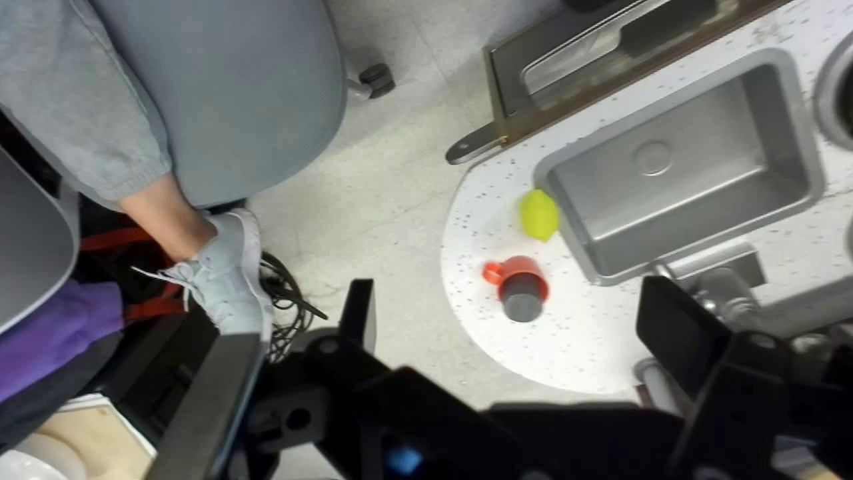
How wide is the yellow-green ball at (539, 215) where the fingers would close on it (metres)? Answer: Just about 0.049 metres.
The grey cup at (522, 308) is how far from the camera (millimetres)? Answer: That's 524 millimetres.
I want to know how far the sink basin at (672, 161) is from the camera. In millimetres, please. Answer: About 565 millimetres from the camera.
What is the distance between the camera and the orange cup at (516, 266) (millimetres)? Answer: The camera is 566 millimetres from the orange cup at (516, 266).
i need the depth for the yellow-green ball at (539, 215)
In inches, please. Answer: It's 19.8 inches away.
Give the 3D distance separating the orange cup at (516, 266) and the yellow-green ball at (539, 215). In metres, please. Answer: Straight line: 0.085 metres.
